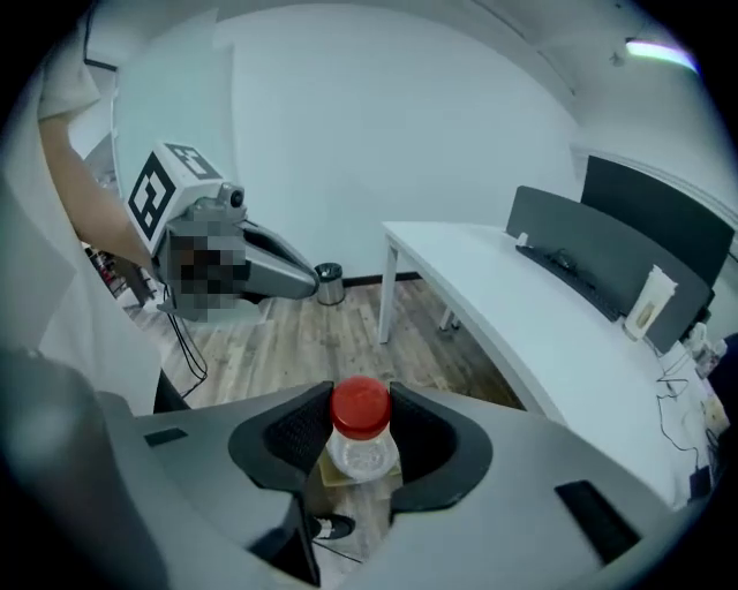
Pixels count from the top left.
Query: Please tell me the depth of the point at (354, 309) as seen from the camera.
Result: Approximately 56.5 inches.
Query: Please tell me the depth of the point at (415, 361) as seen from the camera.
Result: Approximately 40.8 inches.
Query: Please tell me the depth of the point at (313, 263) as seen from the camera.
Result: Approximately 58.7 inches.
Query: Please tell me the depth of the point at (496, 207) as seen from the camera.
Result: Approximately 58.2 inches.
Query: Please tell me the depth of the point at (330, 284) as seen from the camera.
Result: Approximately 54.1 inches.
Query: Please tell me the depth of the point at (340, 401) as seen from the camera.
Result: Approximately 3.4 inches.
